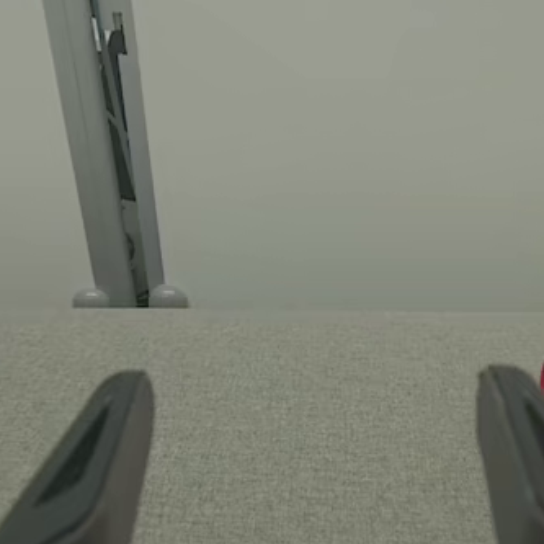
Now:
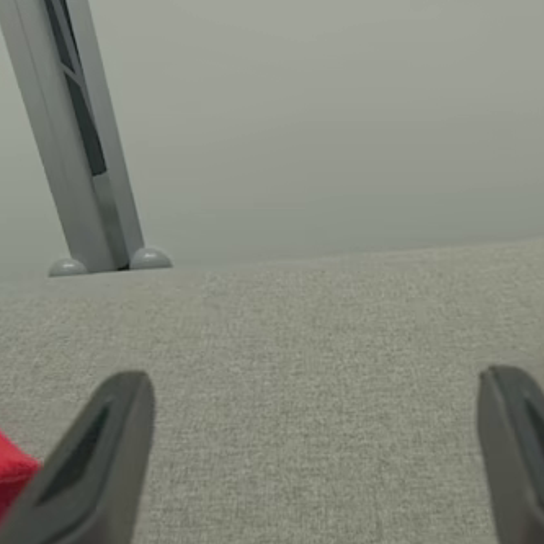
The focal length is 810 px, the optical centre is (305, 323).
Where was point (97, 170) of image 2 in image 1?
[126, 198]
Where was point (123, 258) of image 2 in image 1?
[143, 293]
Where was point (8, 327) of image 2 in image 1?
[54, 351]
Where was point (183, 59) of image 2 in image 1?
[218, 116]
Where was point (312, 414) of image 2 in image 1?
[322, 451]
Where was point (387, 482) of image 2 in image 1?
[383, 515]
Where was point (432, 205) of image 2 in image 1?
[433, 267]
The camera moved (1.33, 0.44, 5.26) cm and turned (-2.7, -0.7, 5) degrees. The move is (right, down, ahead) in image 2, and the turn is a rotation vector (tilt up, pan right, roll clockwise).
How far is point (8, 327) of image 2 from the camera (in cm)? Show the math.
Match in image 1: (54, 351)
Lens distortion: small
With the camera's turn undone = (54, 351) rotated by (2.7, 0.7, -5) degrees = (67, 334)
Shift in x = 67 - 8 = 59 px
Pixels from centre = 67 - 305 = -238 px
Depth = (focal length * move right - pixels from centre * move ahead) / shift = (810 * 1.33 - (-238) * 5.26) / 59 = (1077.3 - (-1251.88)) / 59 = 2329.18 / 59 = 39.5 cm
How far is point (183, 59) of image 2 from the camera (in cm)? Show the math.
Match in image 1: (218, 116)
Lens distortion: small
With the camera's turn undone = (218, 116) rotated by (2.7, 0.7, -5) degrees = (207, 83)
Shift in x = 207 - 183 = 24 px
Pixels from centre = 207 - 305 = -98 px
Depth = (focal length * move right - pixels from centre * move ahead) / shift = (810 * 1.33 - (-98) * 5.26) / 24 = (1077.3 - (-515.48)) / 24 = 1592.78 / 24 = 66.4 cm
